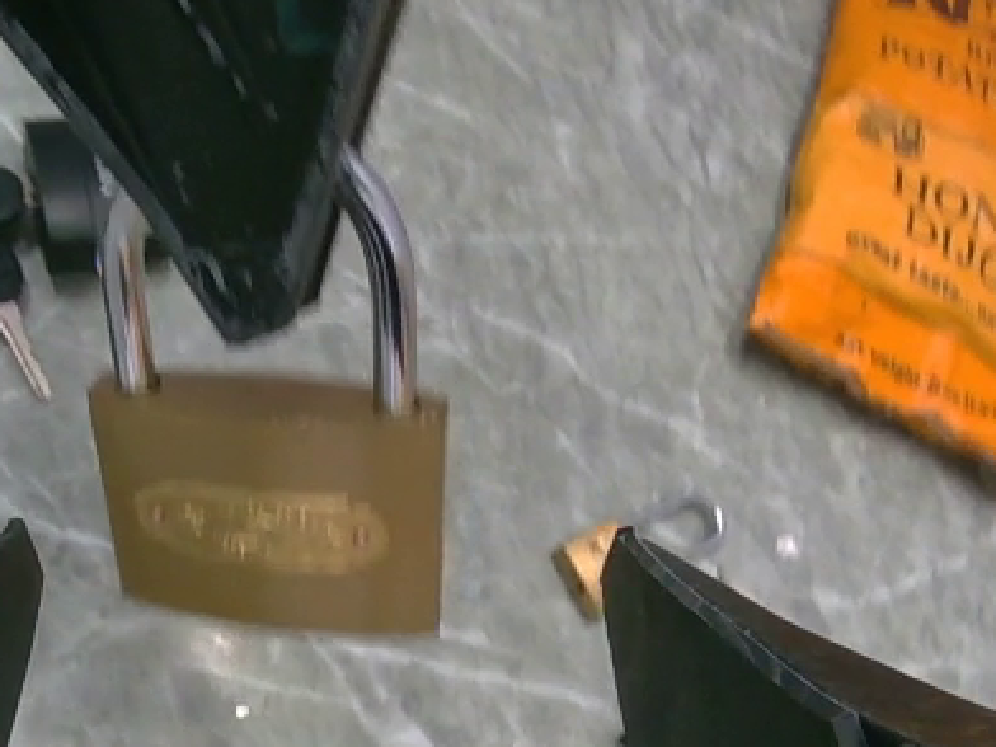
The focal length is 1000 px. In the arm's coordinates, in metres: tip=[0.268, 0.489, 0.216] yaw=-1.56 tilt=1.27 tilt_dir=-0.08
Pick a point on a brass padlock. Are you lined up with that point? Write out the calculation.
Brass padlock: pixel (273, 501)
Where the gripper would land if lowered vertically: (261, 622)
Offset right in the picture ~ -0.002 m
Offset up in the picture ~ 0.018 m
Picture right, in the arm's axes = (cos(yaw), sin(yaw)) = (cos(-1.56), sin(-1.56)) = (0.011, -1.000)
Picture up, in the arm's axes = (-sin(yaw), cos(yaw)) = (1.000, 0.011)
Move = offset right * picture right + offset up * picture up = -0.002 * (0.011, -1.000) + 0.018 * (1.000, 0.011) = (0.018, 0.002) m
Target = tip + move = (0.268, 0.489) + (0.018, 0.002) = (0.286, 0.491) m
Length of the move = sqrt(0.018**2 + 0.002**2) = 0.018 m
Lined up (within 0.02 m)? 0.018 < 0.02, so yes
